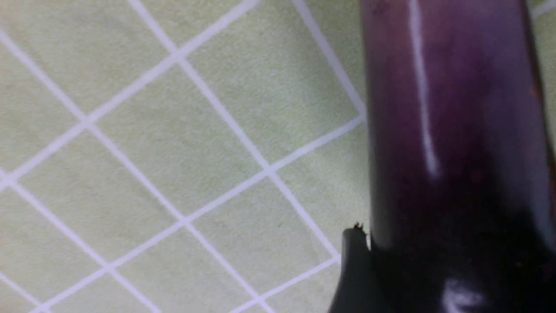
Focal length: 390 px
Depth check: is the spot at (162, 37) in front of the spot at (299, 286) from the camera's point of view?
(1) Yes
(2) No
(1)
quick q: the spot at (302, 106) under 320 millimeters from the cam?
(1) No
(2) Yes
(2)
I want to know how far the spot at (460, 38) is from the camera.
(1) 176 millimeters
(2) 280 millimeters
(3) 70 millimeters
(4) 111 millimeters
(3)
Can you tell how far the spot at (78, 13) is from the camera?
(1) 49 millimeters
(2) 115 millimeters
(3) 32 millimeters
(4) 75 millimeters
(2)
